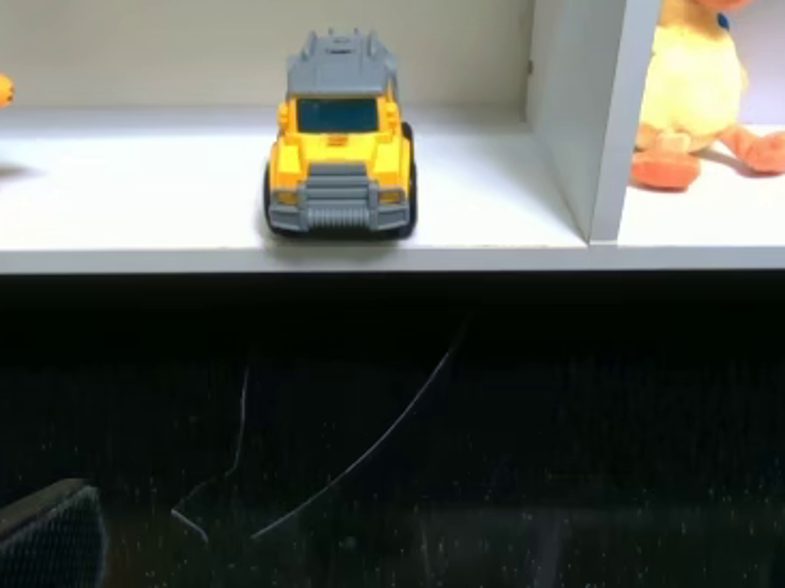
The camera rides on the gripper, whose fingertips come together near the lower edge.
Prompt: aim check on the yellow truck seen at (339, 189), tolerance 2 centimeters
(Y/N)
Response: N.

Prompt: Teleop question: on the wrist feed, do I drive up or down to aim at the yellow duck seen at (698, 76)?
Response: It's up.

Prompt: Distance the end effector must still advance to draw level with the yellow duck seen at (698, 76)?
Response: The yellow duck seen at (698, 76): 29.5 centimeters.

Prompt: How far ahead along the tool axis is the yellow truck seen at (339, 189) from the TCP?
Response: The yellow truck seen at (339, 189): 19.0 centimeters.

Prompt: Lateral shift needed to align the end effector with the yellow duck seen at (698, 76)?
Response: It comes to 12.7 centimeters right.

